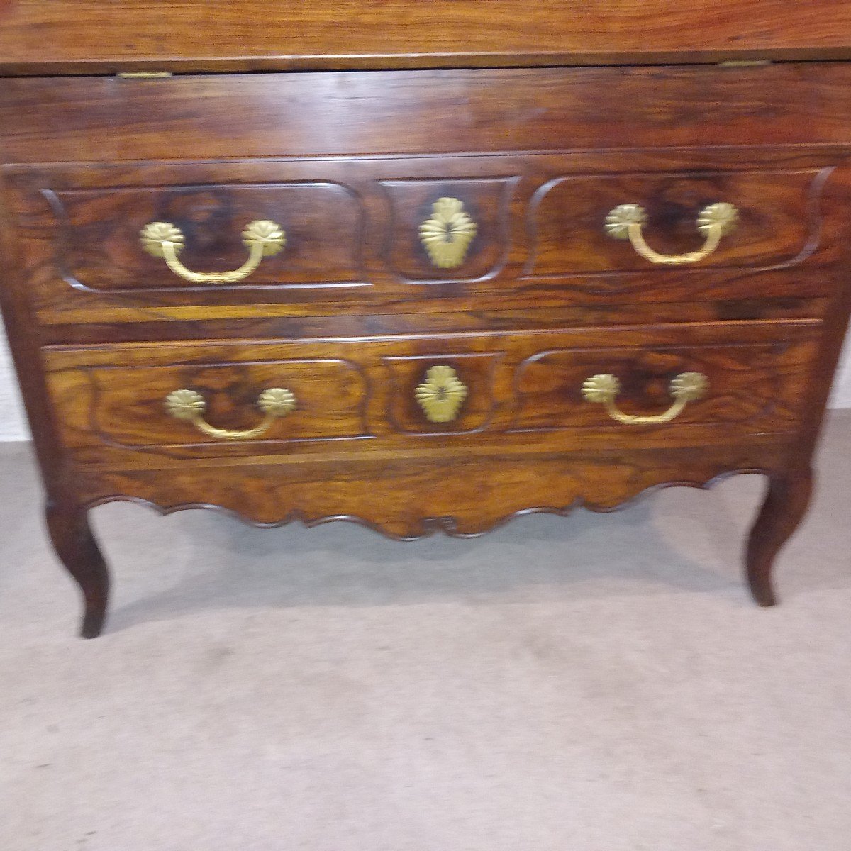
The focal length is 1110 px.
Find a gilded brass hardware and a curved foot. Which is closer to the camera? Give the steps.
Gilded brass hardware: pixel (176, 242), depth ≈ 118.7 cm
Curved foot: pixel (81, 561), depth ≈ 142.0 cm
Compare the depths: 118.7 < 142.0
Closer to the camera: gilded brass hardware
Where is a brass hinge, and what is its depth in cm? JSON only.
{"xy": [144, 75], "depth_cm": 110.6}
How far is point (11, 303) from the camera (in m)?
1.21
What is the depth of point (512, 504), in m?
1.39
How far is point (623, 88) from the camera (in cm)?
114.5
